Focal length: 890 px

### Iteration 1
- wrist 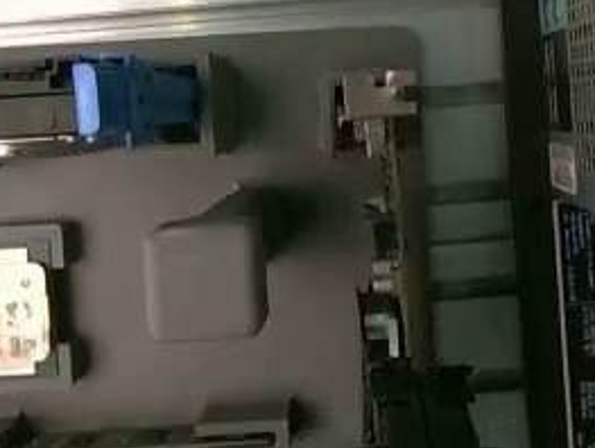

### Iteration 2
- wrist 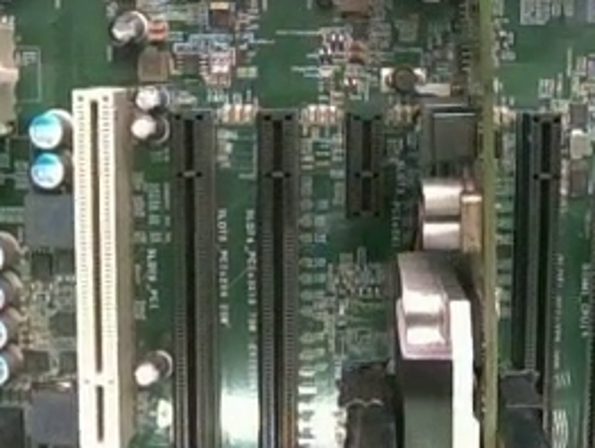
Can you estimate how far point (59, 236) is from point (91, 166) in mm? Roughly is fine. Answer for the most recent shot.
22 millimeters

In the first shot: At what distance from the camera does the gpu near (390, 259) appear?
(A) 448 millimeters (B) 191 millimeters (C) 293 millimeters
(C)

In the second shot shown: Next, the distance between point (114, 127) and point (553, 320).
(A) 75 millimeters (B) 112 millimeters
(B)

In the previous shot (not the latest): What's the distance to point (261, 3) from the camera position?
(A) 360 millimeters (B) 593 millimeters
(A)

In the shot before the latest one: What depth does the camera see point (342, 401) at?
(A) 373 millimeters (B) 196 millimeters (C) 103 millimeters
(A)

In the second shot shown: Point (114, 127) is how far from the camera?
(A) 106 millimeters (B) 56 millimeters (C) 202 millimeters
(C)

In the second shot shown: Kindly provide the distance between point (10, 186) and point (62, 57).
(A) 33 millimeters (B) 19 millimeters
(A)

